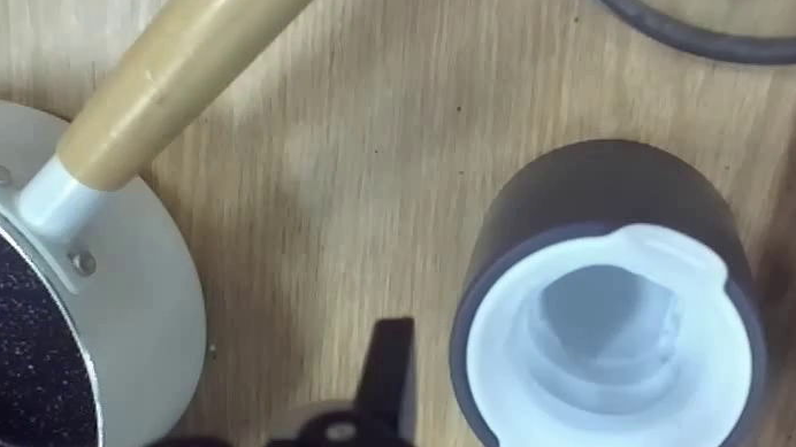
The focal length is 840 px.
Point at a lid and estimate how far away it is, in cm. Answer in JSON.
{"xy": [609, 334], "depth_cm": 29.2}
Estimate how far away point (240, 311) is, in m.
0.348
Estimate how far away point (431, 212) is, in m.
0.323
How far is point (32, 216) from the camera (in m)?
0.255
